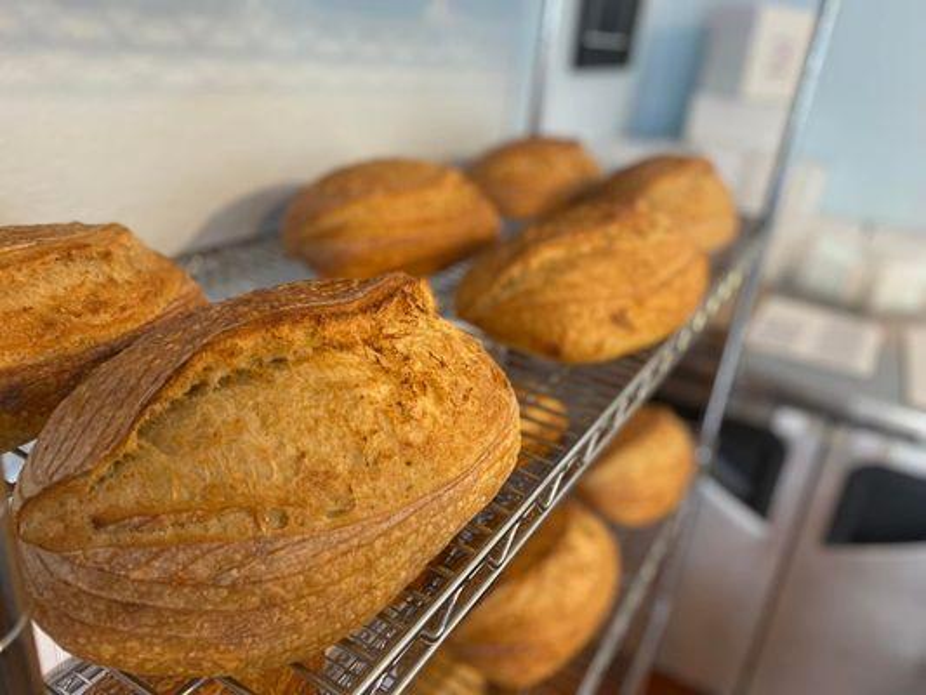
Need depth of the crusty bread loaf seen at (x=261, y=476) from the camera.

That's 46.3 cm.

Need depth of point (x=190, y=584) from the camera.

That's 44.8 cm.

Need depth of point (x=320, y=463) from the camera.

That's 47.2 cm.

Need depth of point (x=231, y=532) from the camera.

That's 45.3 cm.

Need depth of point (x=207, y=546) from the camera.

That's 44.9 cm.

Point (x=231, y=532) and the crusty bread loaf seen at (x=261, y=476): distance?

I'd say 2.6 cm.

